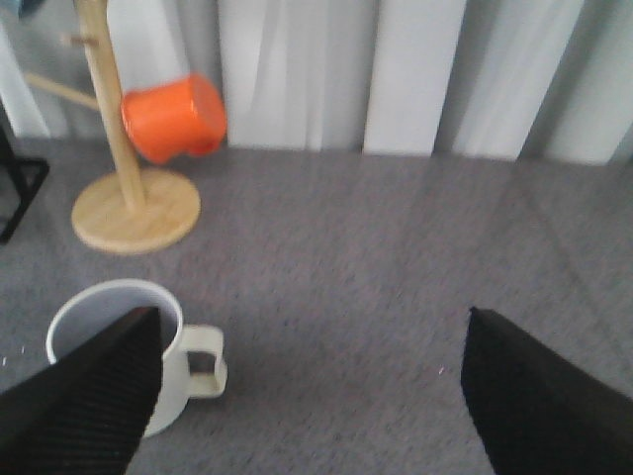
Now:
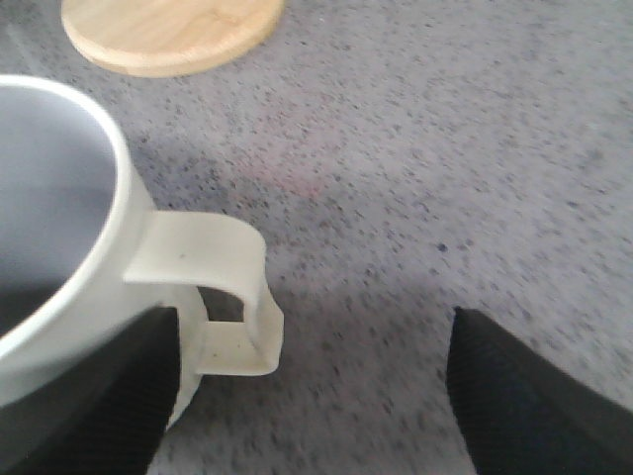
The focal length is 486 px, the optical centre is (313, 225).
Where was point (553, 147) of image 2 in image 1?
[334, 274]
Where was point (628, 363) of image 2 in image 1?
[362, 361]
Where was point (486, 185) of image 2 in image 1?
[305, 294]
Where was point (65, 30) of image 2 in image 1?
[76, 232]
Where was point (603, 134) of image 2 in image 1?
[356, 266]
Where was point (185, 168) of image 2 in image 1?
hidden
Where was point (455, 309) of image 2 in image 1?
on the gripper
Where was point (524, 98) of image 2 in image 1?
[322, 252]
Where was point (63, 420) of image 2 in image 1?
on the gripper
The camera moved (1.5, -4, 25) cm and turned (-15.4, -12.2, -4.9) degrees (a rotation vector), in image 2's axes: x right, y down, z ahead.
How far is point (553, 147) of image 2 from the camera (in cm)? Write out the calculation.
Same point in image 1: (334, 274)
Lens distortion: small
With the camera's turn undone = (334, 274) rotated by (15.4, 12.2, 4.9) degrees = (443, 148)
Shift in x = 443 - 553 = -110 px
Pixels from centre = 443 - 313 = 130 px
Depth = (focal length * move right - pixels from centre * move ahead) / shift = (486 * 1.5 - 130 * 25) / (-110) = (729 - 3250) / (-110) = -2521 / (-110) = 22.9 cm
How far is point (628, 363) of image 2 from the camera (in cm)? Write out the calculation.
Same point in image 1: (362, 361)
Lens distortion: small
With the camera's turn undone = (362, 361) rotated by (15.4, 12.2, 4.9) degrees = (460, 238)
Shift in x = 460 - 628 = -168 px
Pixels from centre = 460 - 313 = 147 px
Depth = (focal length * move right - pixels from centre * move ahead) / shift = (486 * 1.5 - 147 * 25) / (-168) = (729 - 3675) / (-168) = -2946 / (-168) = 17.5 cm
